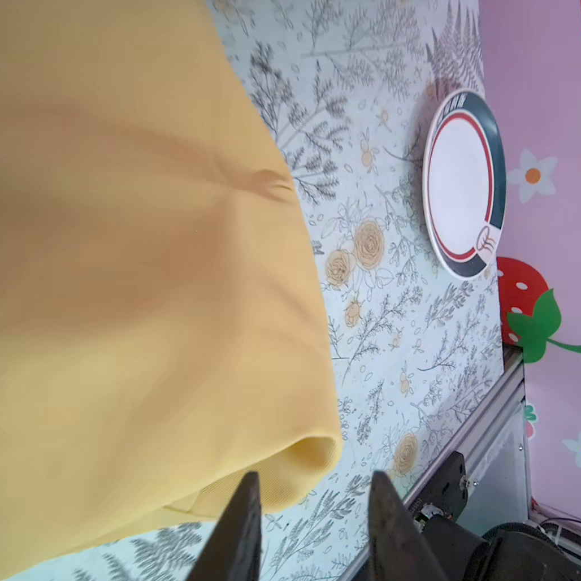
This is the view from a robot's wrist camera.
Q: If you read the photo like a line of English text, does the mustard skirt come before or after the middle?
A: before
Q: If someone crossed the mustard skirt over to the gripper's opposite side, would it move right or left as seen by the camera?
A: right
